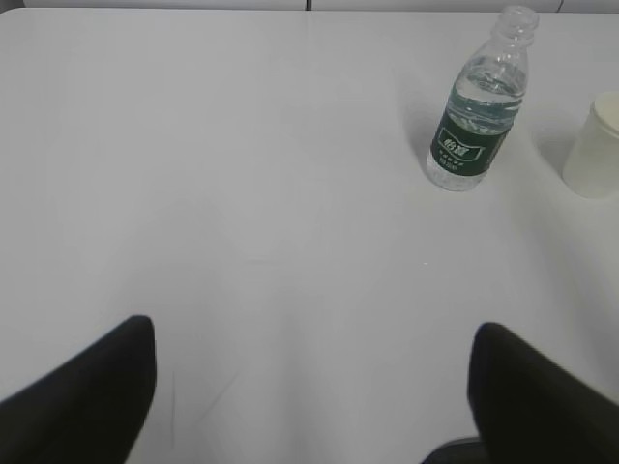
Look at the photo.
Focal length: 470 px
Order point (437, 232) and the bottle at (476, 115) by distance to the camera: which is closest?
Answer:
bottle at (476, 115)
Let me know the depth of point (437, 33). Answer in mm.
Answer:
644
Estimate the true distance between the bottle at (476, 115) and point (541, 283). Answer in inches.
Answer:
5.8
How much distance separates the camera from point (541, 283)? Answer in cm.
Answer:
39.0
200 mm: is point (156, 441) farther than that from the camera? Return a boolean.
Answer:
true
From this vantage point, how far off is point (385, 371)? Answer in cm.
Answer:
33.4
